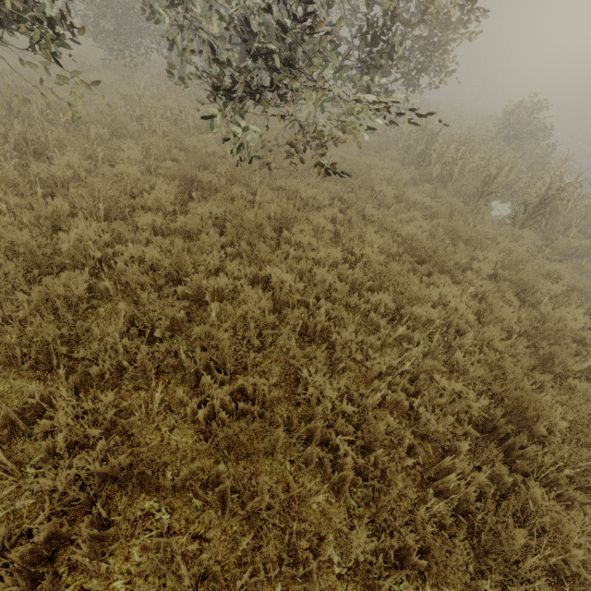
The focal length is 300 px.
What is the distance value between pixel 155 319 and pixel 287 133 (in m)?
11.2

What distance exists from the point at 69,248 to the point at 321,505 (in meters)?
4.49

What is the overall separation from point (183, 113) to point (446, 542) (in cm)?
1239

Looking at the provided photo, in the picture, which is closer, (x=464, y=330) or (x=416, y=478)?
(x=416, y=478)

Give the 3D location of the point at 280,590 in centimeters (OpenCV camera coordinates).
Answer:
(-12, 230, 230)

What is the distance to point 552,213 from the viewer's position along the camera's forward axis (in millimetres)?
9164

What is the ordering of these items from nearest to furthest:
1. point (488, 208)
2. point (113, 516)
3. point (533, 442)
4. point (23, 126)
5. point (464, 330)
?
point (113, 516)
point (533, 442)
point (464, 330)
point (23, 126)
point (488, 208)

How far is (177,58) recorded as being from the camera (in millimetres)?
18453

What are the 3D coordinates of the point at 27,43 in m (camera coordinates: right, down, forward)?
(-12.67, -11.88, 13.95)

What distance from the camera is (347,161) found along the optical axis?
10570 mm

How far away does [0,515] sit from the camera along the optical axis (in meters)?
2.30

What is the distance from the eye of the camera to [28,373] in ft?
9.52

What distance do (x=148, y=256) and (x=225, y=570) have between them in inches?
150

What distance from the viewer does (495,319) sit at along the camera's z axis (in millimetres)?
5121

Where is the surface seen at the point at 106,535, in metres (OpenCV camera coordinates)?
(-1.46, 1.85, 2.28)

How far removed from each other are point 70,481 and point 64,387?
774mm

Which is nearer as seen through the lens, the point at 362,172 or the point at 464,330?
the point at 464,330

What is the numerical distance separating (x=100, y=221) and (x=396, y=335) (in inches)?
212

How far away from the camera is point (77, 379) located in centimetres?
293

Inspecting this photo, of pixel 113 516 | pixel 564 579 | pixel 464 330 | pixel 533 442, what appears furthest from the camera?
pixel 464 330

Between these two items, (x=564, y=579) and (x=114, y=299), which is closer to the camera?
(x=564, y=579)

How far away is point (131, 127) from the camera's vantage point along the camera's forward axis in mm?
8195
